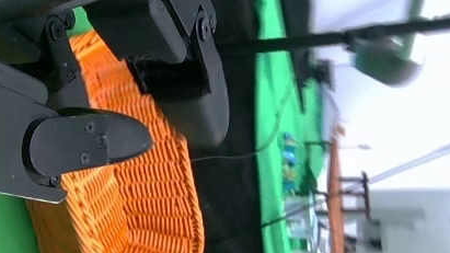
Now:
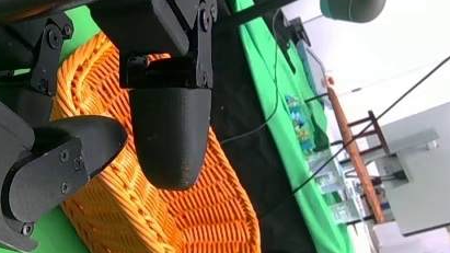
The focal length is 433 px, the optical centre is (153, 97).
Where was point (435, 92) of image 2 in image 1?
[440, 174]
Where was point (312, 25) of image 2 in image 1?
[341, 72]
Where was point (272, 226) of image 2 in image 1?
[231, 250]
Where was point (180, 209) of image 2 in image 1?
[135, 210]
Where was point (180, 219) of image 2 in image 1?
[132, 219]
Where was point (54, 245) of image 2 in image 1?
out of view
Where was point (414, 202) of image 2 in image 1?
out of view
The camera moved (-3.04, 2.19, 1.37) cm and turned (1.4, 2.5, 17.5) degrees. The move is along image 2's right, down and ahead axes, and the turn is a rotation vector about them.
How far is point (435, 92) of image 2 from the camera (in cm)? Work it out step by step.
Same point in image 1: (440, 174)
Lens distortion: too large to triangulate
Depth ≈ 187.6 cm
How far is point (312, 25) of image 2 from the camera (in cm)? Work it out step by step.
Same point in image 1: (341, 72)
Lens distortion: small
Without the rotation = (341, 72) rotated by (-1.4, -2.5, -17.5) degrees = (305, 31)
Disparity in x = 305 − 312 = -7 px, too small to triangulate
Depth ≈ 191.3 cm
